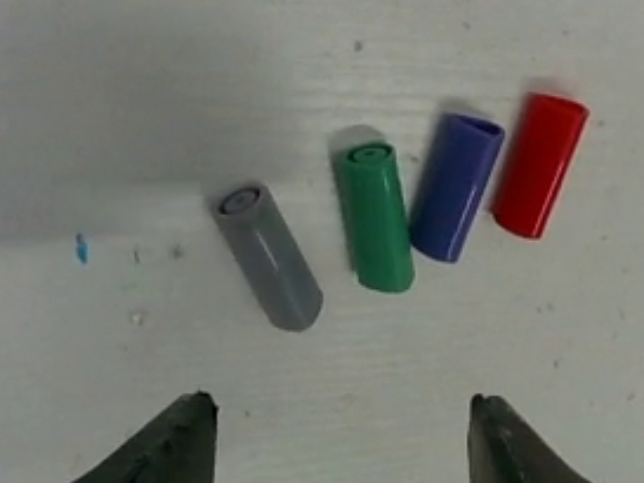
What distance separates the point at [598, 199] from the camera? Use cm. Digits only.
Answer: 21.1
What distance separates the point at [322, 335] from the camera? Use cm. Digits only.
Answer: 20.8
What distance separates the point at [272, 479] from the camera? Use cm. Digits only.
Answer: 22.2
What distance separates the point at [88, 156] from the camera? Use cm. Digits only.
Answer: 17.6
